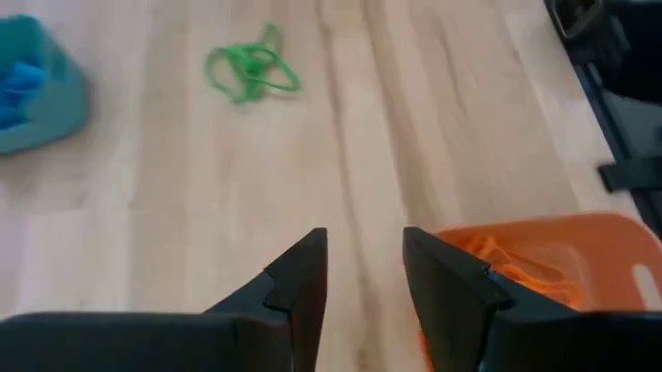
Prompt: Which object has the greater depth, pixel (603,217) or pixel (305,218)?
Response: pixel (305,218)

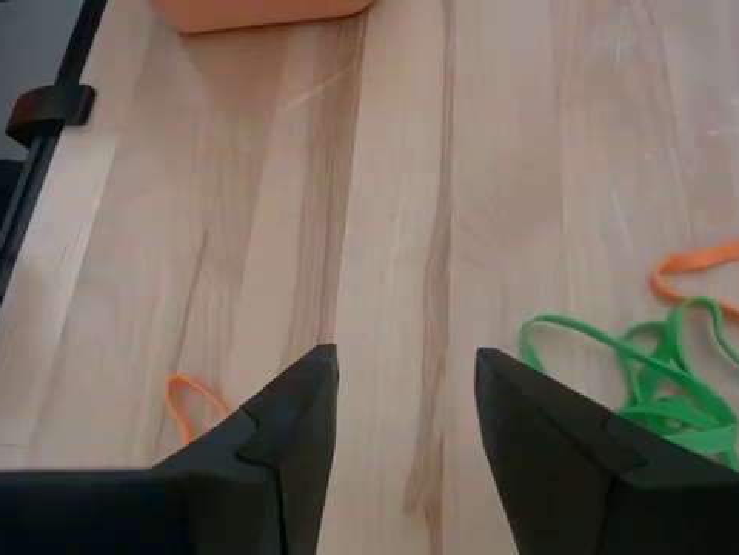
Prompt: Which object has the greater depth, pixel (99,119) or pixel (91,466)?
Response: pixel (99,119)

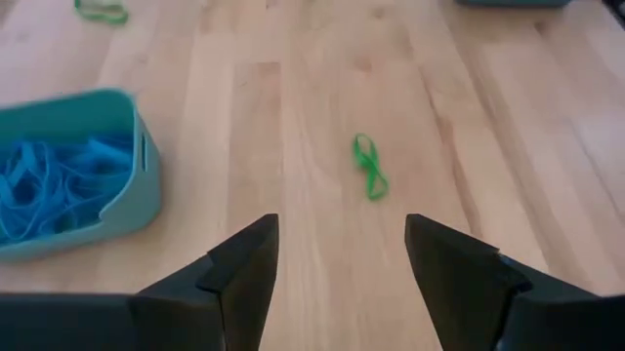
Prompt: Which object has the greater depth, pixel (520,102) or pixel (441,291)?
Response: pixel (520,102)

